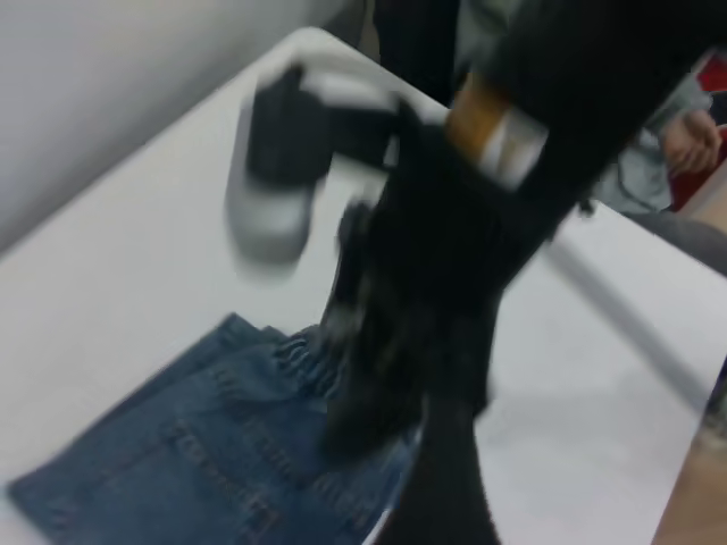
- the surface at 437,409 observed depth: 11.6 cm.
- the surface at 435,459 depth from viewpoint: 10.1 cm.
- est. distance the surface at 437,409 to the surface at 429,496: 2.6 cm.
- camera depth of the surface at 434,475: 9.7 cm.
